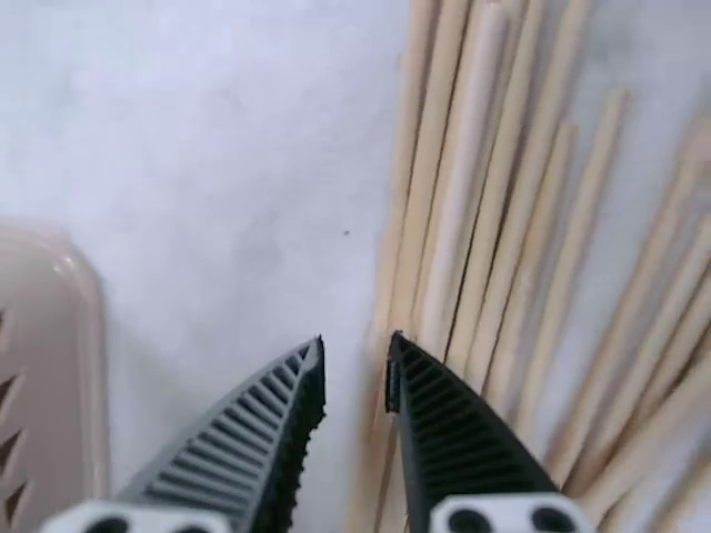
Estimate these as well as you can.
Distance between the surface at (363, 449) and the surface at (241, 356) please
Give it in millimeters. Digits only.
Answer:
47
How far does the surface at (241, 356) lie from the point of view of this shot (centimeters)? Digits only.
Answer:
15.1
